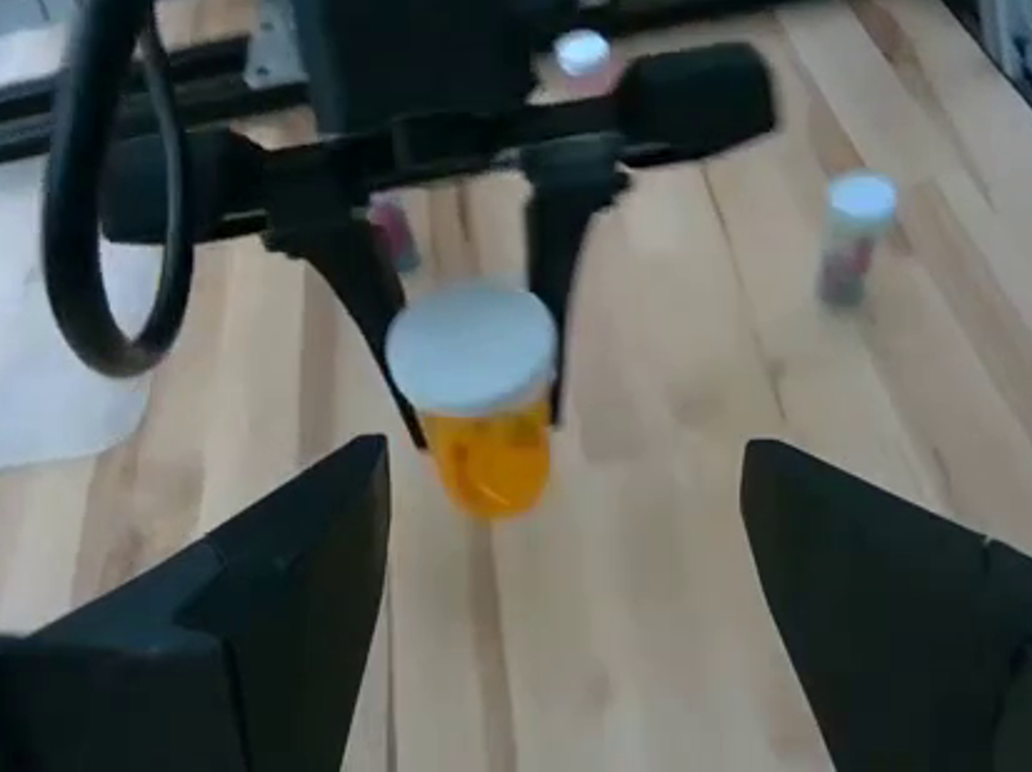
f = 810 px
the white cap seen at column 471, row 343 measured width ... 0.044 m
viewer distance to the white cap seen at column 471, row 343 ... 0.212 m
